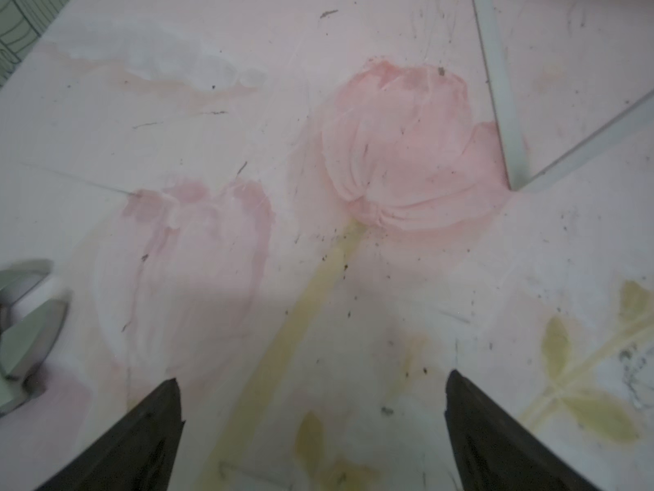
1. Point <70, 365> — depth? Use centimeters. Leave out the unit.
11.8
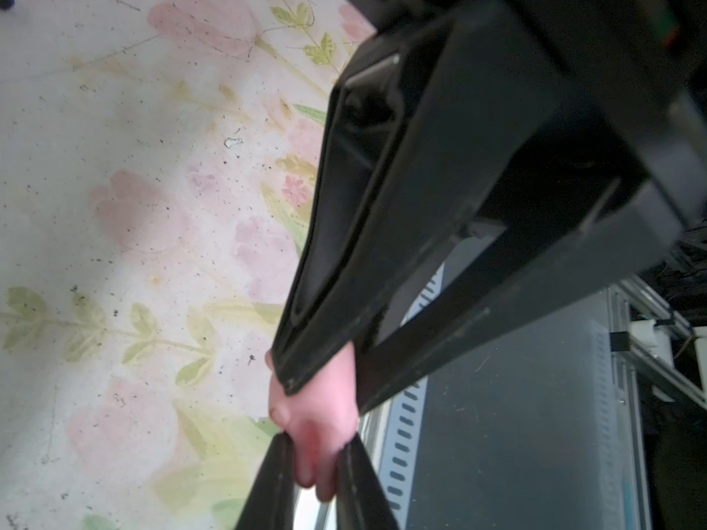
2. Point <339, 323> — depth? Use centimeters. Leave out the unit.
7.6
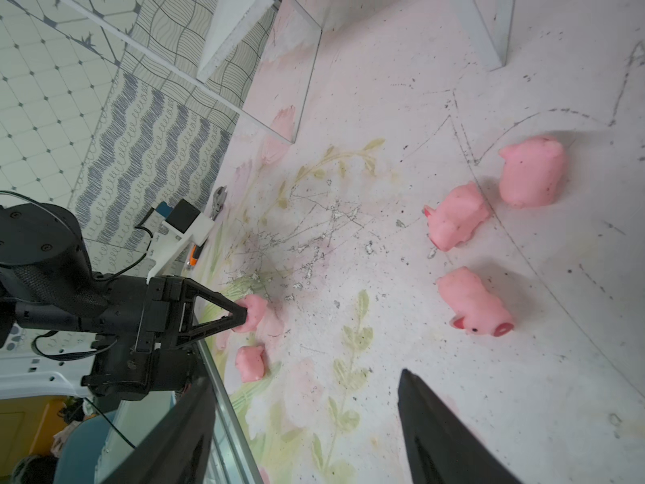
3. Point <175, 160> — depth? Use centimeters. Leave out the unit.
64.4
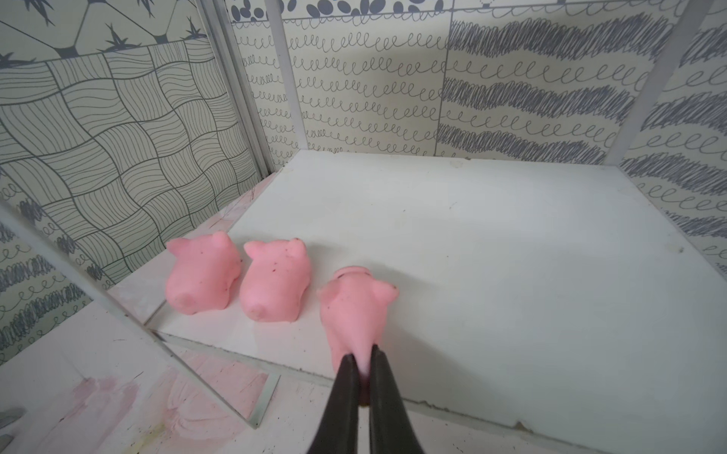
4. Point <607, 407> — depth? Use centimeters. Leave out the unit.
9.4
